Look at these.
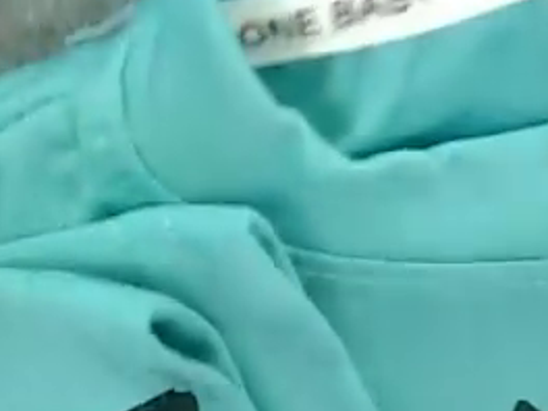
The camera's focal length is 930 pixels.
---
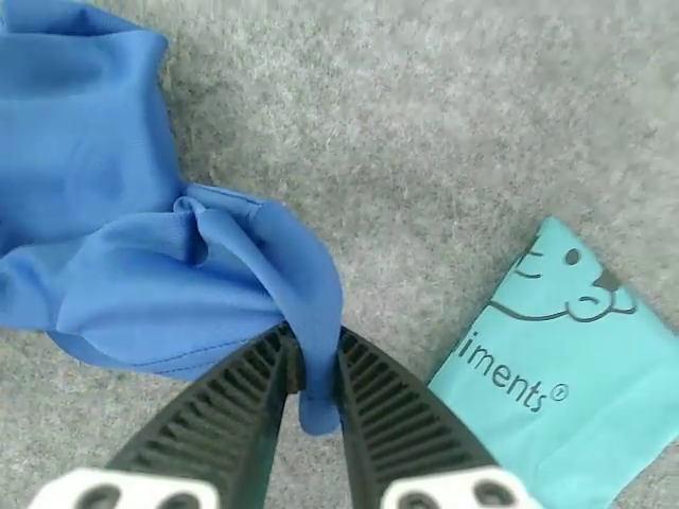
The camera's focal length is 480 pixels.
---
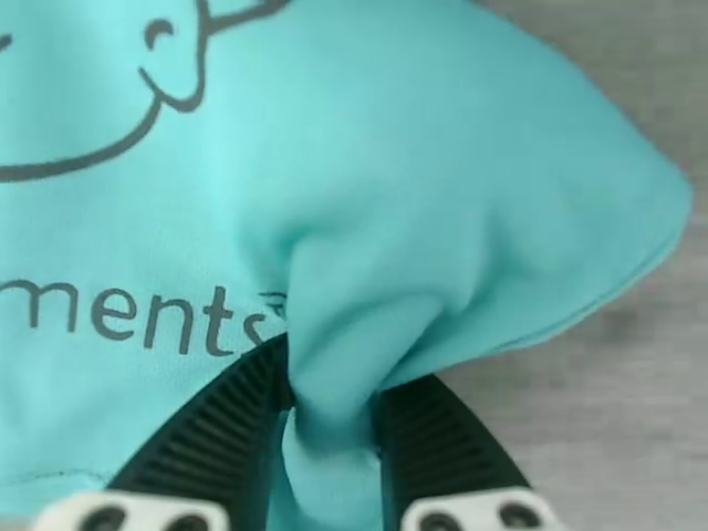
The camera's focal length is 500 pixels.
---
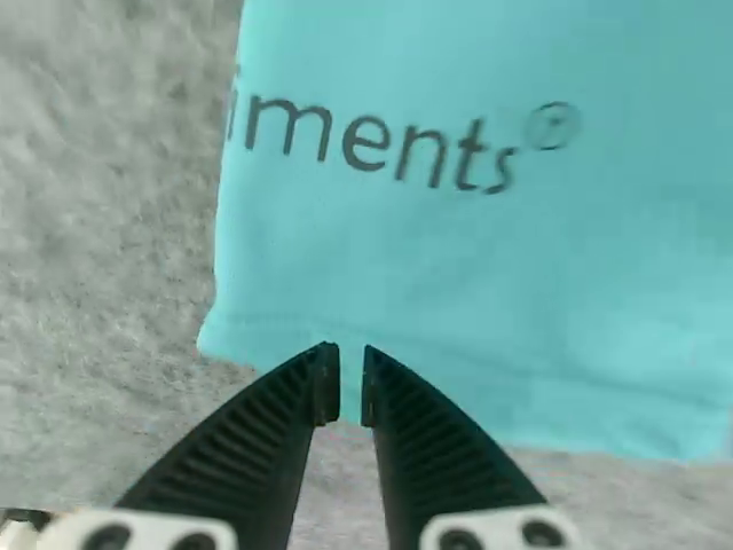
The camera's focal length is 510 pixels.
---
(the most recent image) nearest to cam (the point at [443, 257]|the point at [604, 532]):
point at [443, 257]
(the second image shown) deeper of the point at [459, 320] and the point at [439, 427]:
point at [459, 320]
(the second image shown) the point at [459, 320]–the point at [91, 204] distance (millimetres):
209
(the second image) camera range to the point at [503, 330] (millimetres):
282
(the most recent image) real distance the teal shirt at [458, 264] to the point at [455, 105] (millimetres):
40
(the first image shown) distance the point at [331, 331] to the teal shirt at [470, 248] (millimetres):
22
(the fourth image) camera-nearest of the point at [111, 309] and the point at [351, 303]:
point at [351, 303]
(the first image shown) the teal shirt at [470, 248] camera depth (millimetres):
128
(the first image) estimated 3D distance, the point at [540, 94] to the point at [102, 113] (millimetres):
55
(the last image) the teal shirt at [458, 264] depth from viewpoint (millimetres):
138
